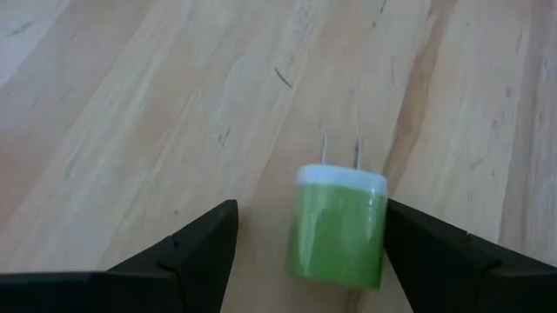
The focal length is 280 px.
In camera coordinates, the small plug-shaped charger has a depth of 4 in.
